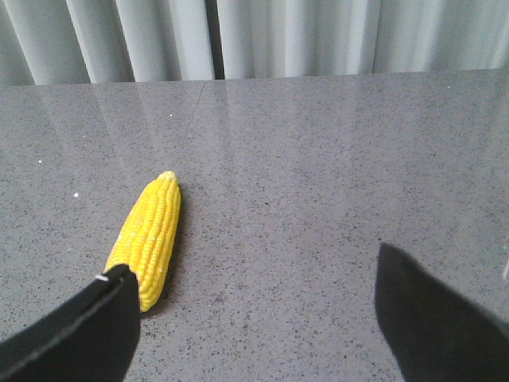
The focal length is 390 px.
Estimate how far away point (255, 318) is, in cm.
32.7
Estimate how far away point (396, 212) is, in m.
0.420
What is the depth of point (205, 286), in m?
0.356
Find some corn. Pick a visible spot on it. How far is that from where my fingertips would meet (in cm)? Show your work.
Where the fingertips would meet: pixel (262, 289), depth ≈ 11.7 cm
Corn: pixel (149, 238), depth ≈ 34.6 cm
Ahead = object depth − fingertip depth = 34.6 − 11.7 = 22.9 cm
Right of the fingertips ≈ -9.3 cm
Down from the fingertips ≈ 1.8 cm
Distance = √(ahead² + right² + down²) = √(22.9² + (-9.3)² + 1.8²) = 24.8 cm
